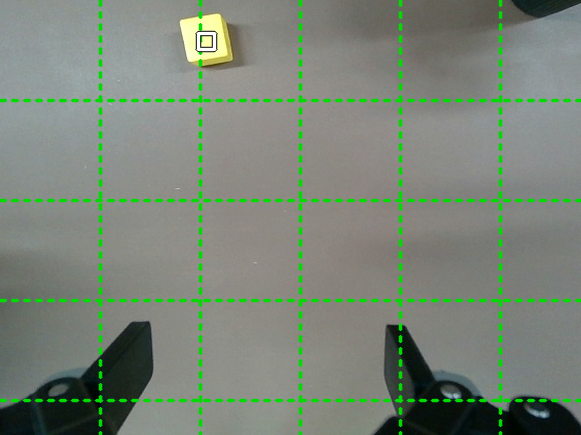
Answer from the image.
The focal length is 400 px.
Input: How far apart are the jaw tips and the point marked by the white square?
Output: 400 mm
